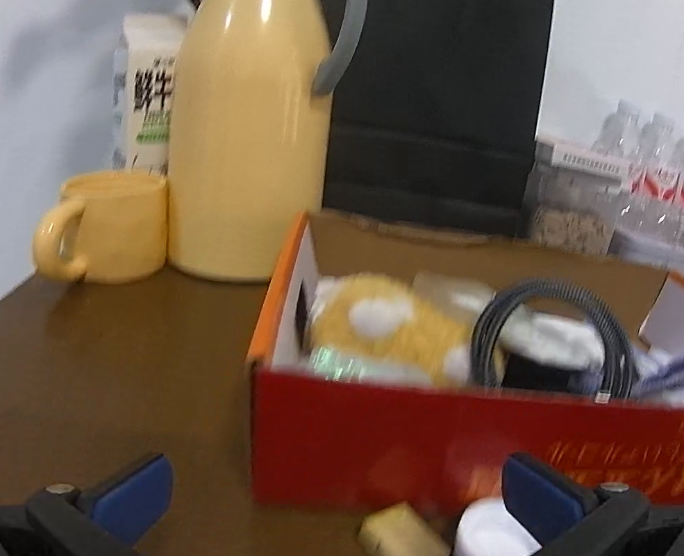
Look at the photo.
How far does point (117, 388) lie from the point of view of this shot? 26.9cm
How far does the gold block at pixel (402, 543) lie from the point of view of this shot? 17.7cm
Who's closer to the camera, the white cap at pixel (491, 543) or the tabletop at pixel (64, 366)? the white cap
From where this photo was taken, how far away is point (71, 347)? 30.1cm
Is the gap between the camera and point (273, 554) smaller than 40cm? yep
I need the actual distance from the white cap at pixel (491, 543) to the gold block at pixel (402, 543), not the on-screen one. 3.5cm
